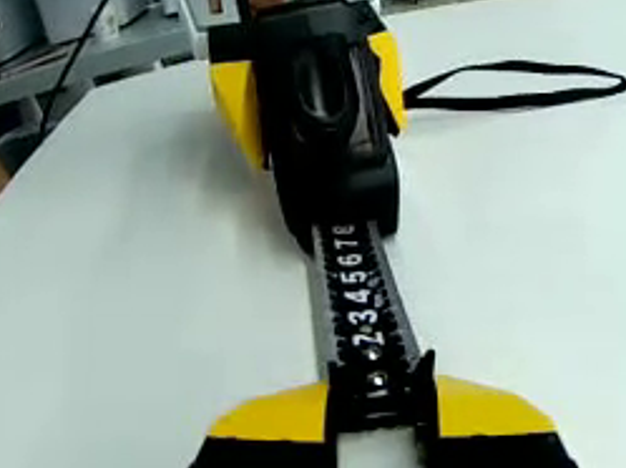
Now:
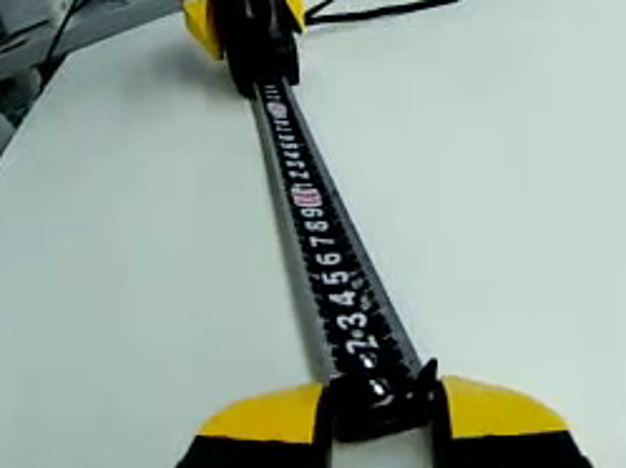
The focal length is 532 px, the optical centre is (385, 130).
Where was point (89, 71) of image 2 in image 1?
[100, 127]
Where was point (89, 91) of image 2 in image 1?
[88, 165]
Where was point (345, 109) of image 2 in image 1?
[490, 328]
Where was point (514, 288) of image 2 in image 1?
out of view
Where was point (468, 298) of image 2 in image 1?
out of view
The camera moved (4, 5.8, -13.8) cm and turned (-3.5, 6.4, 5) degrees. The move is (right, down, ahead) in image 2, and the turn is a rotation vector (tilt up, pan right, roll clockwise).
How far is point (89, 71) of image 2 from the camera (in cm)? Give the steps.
Same point in image 1: (100, 127)
Lens distortion: too large to triangulate
Estimated depth ≈ 49.2 cm
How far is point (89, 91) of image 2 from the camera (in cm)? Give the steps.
Same point in image 1: (88, 165)
Lens distortion: too large to triangulate
Estimated depth ≈ 42.6 cm
